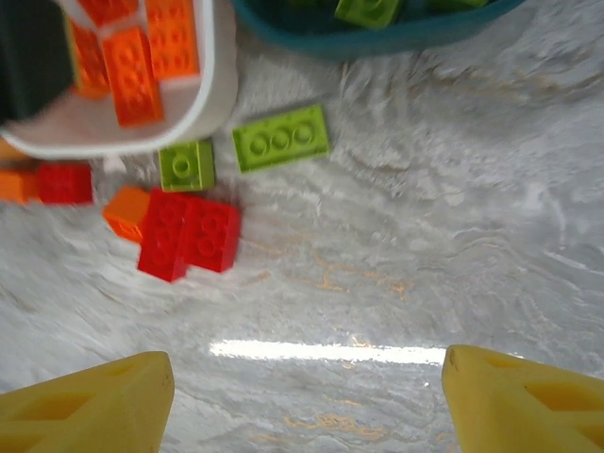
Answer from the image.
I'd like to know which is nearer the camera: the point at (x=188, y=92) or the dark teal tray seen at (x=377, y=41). dark teal tray seen at (x=377, y=41)
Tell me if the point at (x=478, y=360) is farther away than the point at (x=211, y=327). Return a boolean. false
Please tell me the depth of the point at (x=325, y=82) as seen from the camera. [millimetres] 243
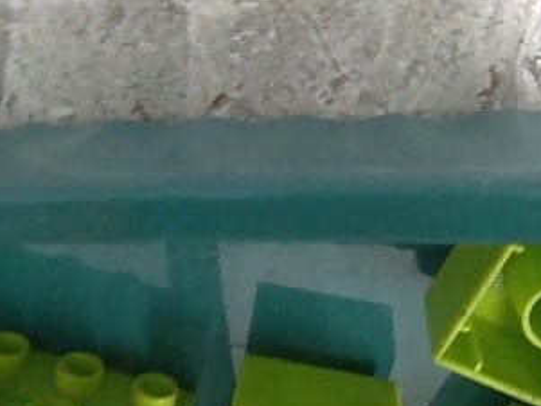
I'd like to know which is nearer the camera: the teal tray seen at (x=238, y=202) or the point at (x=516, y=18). teal tray seen at (x=238, y=202)
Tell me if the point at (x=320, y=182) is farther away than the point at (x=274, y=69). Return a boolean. false
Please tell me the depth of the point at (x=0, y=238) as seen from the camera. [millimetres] 67
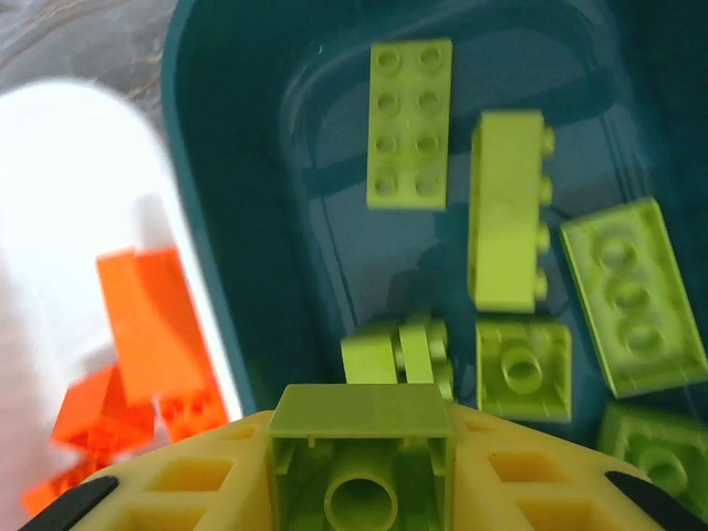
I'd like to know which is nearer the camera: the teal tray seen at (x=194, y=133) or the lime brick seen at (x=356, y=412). lime brick
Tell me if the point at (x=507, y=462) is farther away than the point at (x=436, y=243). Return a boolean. false
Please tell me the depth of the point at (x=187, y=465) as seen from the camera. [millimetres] 71
